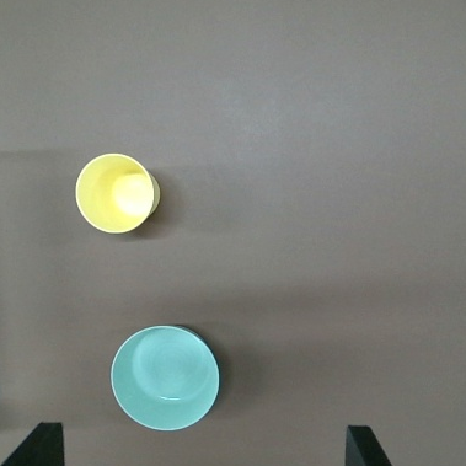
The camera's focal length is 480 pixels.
<question>How far and in which direction is the cup from the gripper's fingertips? Give it as x, y, z in cm using camera axes x right, y up, z forward.</question>
<answer>-12.6, 12.9, 36.7</answer>
